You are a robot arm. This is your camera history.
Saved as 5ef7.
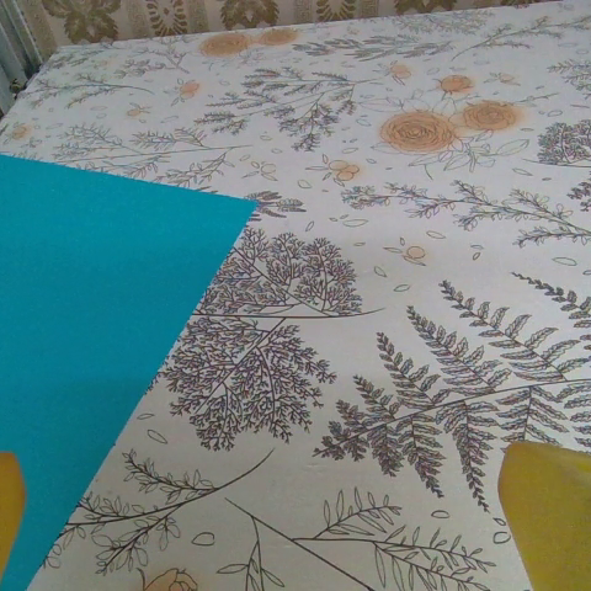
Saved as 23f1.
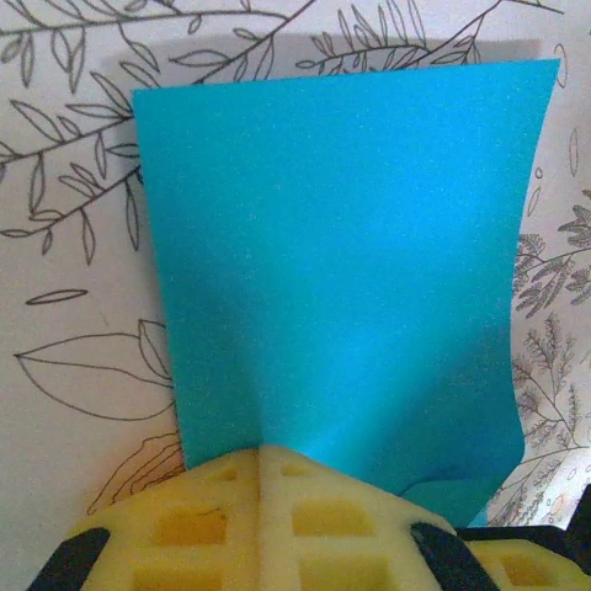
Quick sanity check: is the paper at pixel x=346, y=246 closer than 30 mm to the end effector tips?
no

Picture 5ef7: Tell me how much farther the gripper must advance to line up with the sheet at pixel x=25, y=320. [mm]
~117 mm

